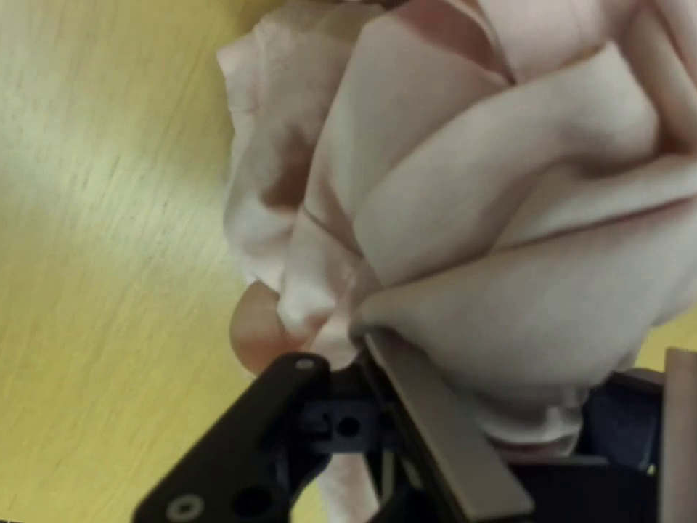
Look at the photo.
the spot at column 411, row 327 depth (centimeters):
12
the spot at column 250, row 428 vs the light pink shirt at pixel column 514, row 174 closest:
spot at column 250, row 428
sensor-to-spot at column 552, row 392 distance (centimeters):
12
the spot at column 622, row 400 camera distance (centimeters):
11
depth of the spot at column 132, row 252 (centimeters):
23
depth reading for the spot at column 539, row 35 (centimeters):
12
